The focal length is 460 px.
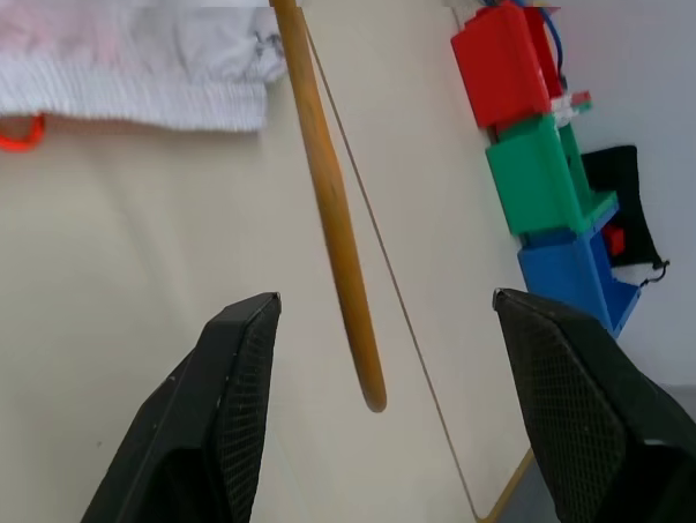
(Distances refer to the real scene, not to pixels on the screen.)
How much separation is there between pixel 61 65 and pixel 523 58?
1.304 feet

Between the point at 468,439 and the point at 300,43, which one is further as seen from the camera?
the point at 468,439

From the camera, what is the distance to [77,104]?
0.194 metres

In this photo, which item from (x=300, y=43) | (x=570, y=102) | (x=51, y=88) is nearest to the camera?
(x=300, y=43)

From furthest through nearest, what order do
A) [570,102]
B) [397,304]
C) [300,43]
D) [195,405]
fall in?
[570,102], [397,304], [300,43], [195,405]

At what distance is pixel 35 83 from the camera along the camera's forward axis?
178 mm

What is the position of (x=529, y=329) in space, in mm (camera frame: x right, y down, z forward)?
(34, 13, 84)

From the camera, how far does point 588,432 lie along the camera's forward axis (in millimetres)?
64

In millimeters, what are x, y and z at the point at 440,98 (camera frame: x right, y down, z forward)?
(91, -159, 445)

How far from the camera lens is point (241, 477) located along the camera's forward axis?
0.224 feet

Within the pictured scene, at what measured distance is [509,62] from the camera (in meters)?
0.447

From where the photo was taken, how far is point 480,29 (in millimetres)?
453

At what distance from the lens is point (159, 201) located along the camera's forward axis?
0.740 feet

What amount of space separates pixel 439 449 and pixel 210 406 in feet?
1.129

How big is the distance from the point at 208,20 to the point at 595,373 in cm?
24.3

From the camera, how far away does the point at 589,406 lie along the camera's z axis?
6.3cm

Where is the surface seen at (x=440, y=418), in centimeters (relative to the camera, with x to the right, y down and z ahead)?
(7.6, 13.0, 37.5)

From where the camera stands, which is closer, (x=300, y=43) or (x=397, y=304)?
(x=300, y=43)

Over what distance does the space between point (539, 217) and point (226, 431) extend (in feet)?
1.584

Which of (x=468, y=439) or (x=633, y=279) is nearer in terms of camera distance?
(x=468, y=439)

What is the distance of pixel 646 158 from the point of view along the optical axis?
56.5 centimetres

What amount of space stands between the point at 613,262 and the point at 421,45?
39.3cm

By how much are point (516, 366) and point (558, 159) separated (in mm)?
414
